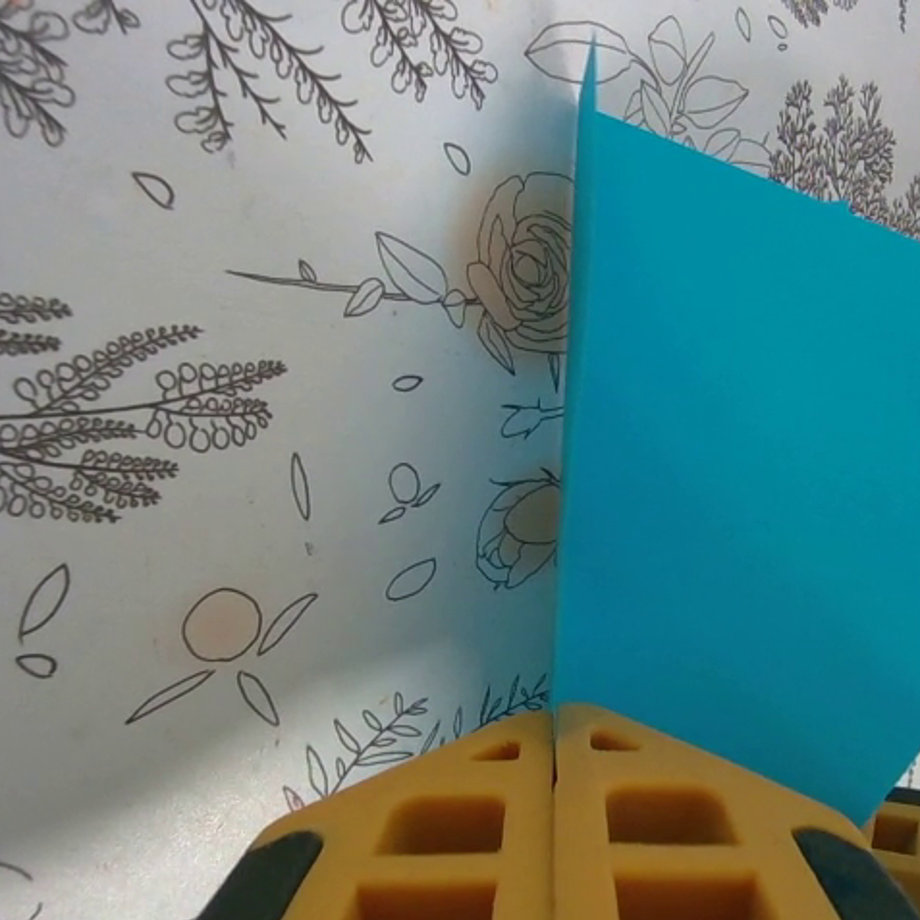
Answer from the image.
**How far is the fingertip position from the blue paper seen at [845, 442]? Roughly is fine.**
about 0.05 m

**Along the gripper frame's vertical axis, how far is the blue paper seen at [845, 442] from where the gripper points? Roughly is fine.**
0.03 m up

